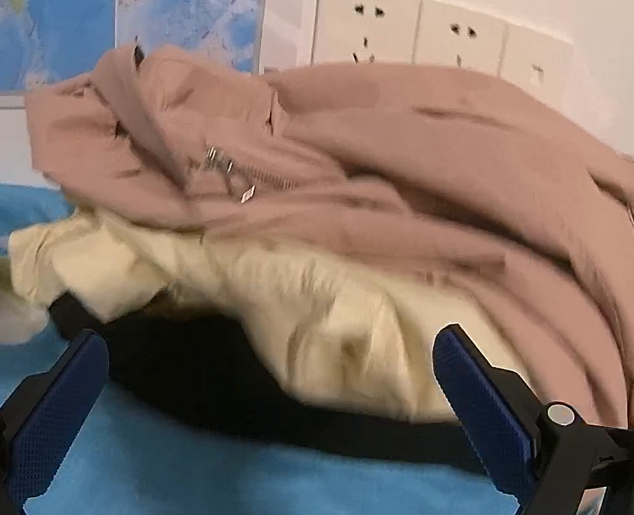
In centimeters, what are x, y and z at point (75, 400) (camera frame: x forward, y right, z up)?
(8.1, -5.7, -3.6)

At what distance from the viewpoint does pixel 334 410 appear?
0.257m

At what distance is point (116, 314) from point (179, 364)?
56 mm

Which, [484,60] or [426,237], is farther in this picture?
[484,60]

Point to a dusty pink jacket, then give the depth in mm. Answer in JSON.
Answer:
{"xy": [400, 164], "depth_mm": 229}

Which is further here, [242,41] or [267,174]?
[242,41]

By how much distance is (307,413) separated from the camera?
264 mm

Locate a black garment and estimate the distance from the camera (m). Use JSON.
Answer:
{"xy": [202, 381], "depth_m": 0.261}

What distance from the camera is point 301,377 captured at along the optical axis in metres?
0.203

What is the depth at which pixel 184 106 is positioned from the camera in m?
0.257

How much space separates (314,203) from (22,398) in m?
0.196

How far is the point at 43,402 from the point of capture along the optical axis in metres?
0.067

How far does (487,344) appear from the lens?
0.628 feet

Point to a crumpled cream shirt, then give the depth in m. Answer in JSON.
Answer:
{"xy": [308, 315], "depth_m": 0.208}

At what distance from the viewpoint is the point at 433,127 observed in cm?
22.9

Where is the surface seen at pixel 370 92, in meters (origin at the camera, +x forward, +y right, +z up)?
(0.296, 0.044, 0.127)

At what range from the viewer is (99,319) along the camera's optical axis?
0.820 ft

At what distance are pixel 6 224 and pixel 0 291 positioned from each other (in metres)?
0.125

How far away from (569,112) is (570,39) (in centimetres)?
7.5
